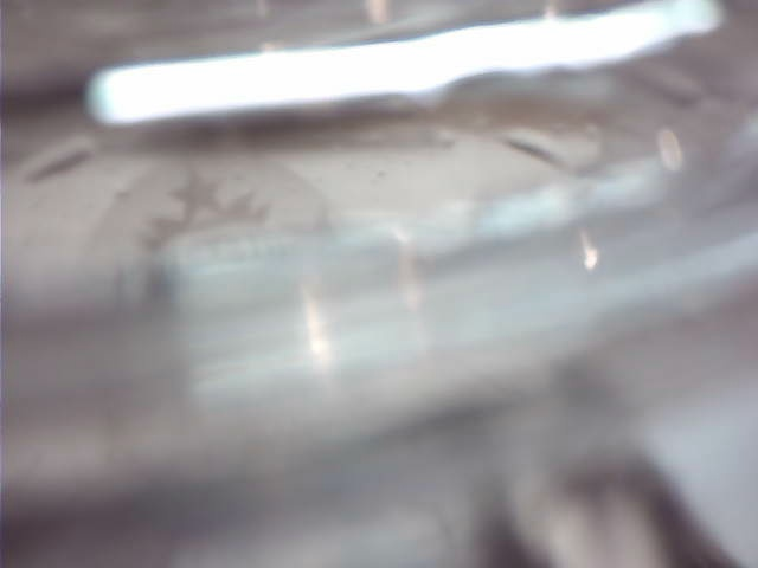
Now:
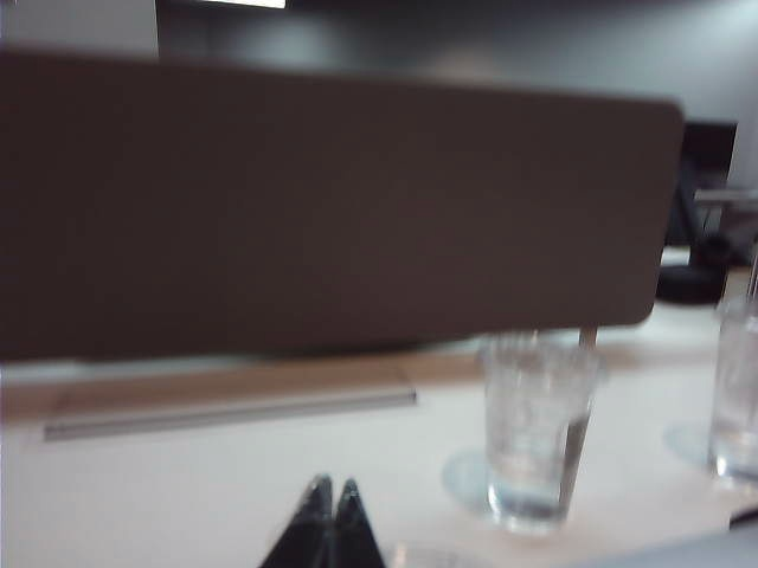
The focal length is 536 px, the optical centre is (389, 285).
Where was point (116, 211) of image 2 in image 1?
out of view
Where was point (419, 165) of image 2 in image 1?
out of view
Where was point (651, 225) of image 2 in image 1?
out of view
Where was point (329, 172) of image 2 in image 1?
out of view
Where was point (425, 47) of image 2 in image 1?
out of view
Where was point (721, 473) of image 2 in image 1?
out of view
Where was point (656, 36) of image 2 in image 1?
out of view
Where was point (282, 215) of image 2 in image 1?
out of view
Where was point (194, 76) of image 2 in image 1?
out of view
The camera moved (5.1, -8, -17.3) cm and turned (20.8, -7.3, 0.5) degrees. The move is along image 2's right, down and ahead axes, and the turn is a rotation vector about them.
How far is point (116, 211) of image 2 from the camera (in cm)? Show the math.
Match in image 1: out of view, so can't triangulate
Estimated depth ≈ 59.3 cm
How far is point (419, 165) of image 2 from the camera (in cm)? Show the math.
Match in image 1: out of view, so can't triangulate
Estimated depth ≈ 65.4 cm
